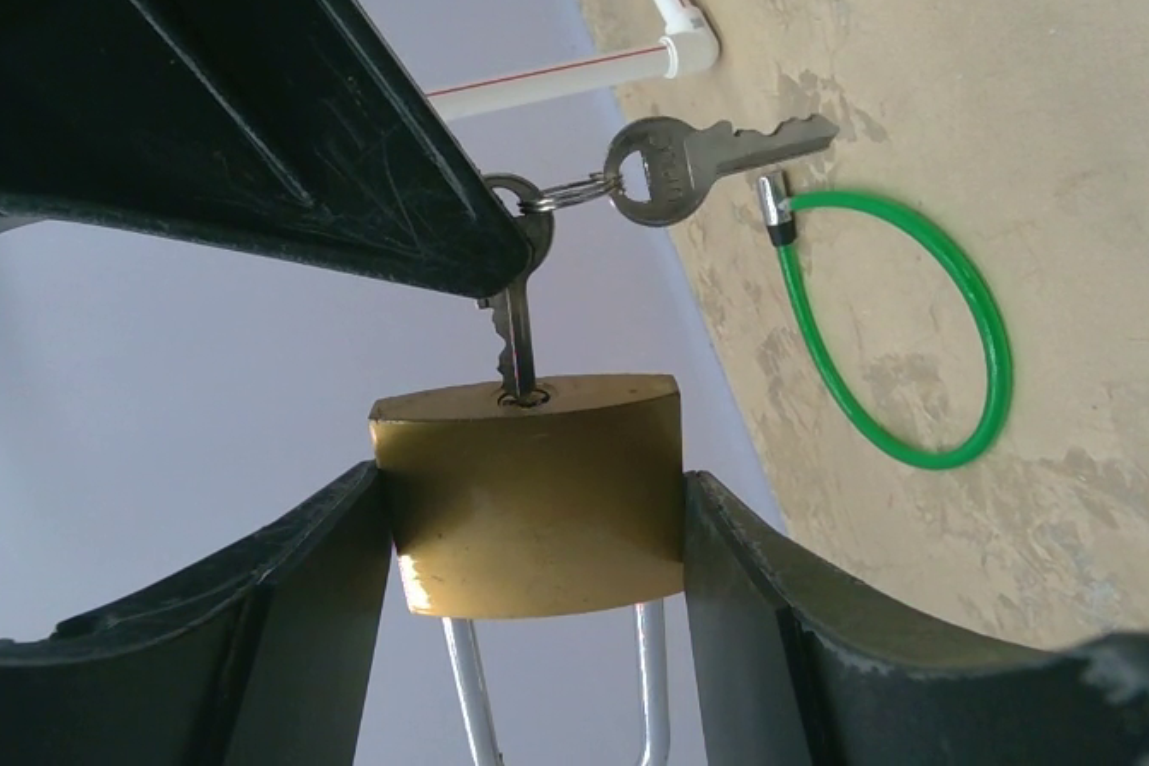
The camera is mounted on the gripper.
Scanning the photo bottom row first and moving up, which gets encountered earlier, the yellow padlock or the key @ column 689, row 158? The yellow padlock
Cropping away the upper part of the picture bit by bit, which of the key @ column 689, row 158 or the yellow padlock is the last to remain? The yellow padlock
